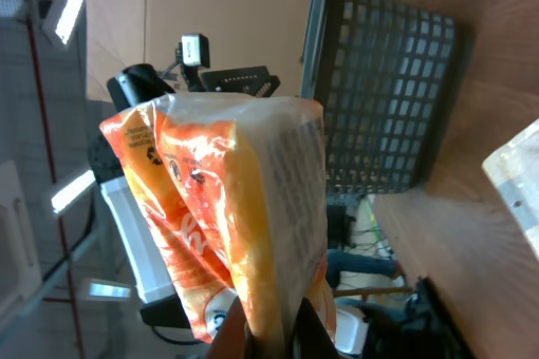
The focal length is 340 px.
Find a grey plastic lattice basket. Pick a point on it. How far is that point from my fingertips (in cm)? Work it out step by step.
Where the fingertips would meet: at (282, 314), depth: about 9.5 cm
Grey plastic lattice basket: at (382, 45), depth: about 57.7 cm
Ahead = object depth - fingertip depth = 57.7 - 9.5 = 48.2 cm
Right of the fingertips: about 16.7 cm
Down from the fingertips: about -27.6 cm
Distance = sqrt(ahead^2 + right^2 + down^2) = sqrt(48.2^2 + 16.7^2 + (-27.6)^2) = 58.0 cm
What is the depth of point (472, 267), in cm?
53.0
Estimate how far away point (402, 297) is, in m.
0.737
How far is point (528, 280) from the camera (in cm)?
41.9
